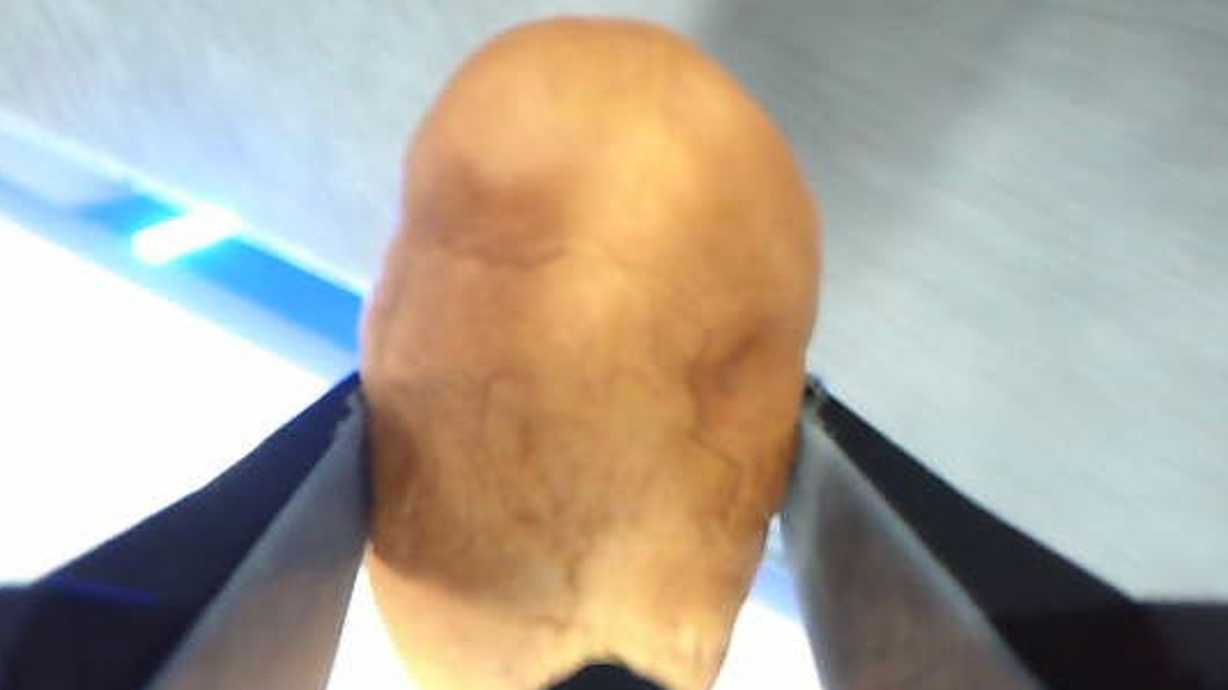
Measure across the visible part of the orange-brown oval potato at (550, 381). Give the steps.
Real size ≈ 5.1 cm
Endpoints: (364, 353), (794, 418)
Size in the image = sqrt((794 - 364)^2 + (418 - 353)^2) = 435 px
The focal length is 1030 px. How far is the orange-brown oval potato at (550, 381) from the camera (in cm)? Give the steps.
Depth = focal length * real size / size in the image = 1030 * 5.1 / 435 = 12.1 cm
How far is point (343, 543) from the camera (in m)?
0.12
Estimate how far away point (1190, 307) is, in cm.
23.4
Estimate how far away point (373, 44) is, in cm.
23.5
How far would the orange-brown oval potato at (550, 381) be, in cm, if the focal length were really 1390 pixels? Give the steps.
Depth = focal length * real size / size in the image = 1390 * 5.1 / 435 = 16.3 cm
